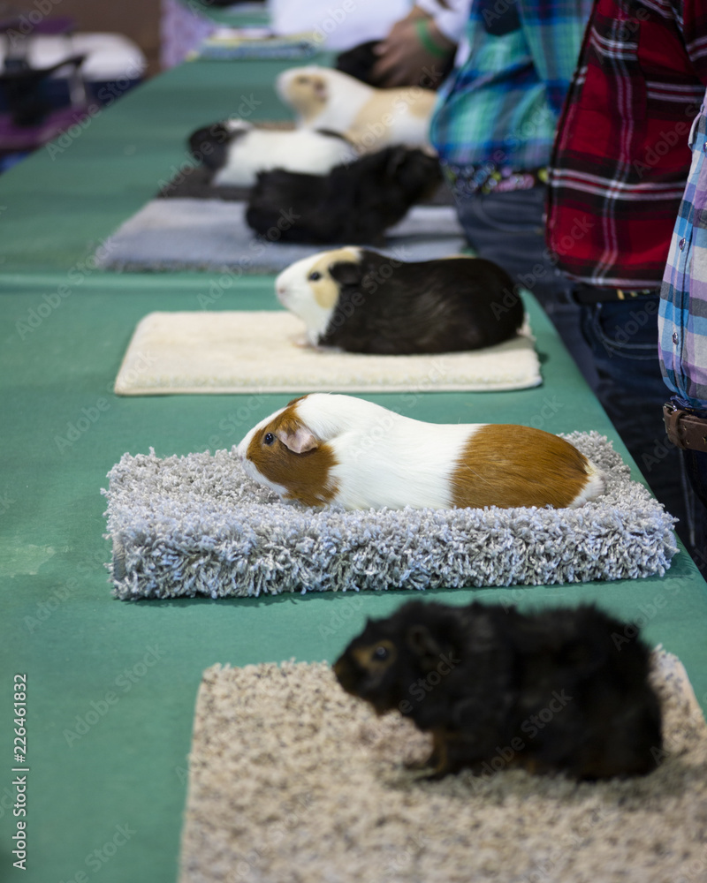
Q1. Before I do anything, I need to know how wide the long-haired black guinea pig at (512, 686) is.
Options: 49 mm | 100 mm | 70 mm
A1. 100 mm

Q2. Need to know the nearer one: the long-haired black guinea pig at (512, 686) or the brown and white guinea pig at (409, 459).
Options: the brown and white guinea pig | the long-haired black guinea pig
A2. the long-haired black guinea pig

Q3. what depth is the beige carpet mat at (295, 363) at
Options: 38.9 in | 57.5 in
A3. 57.5 in

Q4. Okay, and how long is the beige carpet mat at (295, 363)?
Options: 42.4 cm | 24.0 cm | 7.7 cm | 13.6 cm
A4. 42.4 cm

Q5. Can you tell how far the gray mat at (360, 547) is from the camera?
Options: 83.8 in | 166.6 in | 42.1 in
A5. 42.1 in

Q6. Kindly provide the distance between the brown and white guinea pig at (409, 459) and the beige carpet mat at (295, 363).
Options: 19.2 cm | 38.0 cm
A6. 38.0 cm

